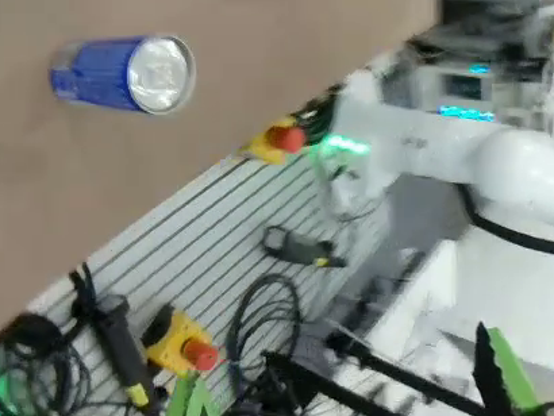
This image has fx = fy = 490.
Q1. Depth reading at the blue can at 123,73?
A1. approximately 282 millimeters

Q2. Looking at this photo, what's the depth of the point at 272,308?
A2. approximately 884 millimeters

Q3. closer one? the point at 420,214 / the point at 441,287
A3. the point at 441,287

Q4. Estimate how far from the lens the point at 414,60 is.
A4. approximately 2686 millimeters

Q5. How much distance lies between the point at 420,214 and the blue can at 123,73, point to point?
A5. approximately 3181 millimeters

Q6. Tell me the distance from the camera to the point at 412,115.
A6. approximately 799 millimeters

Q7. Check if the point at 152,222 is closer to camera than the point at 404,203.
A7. yes

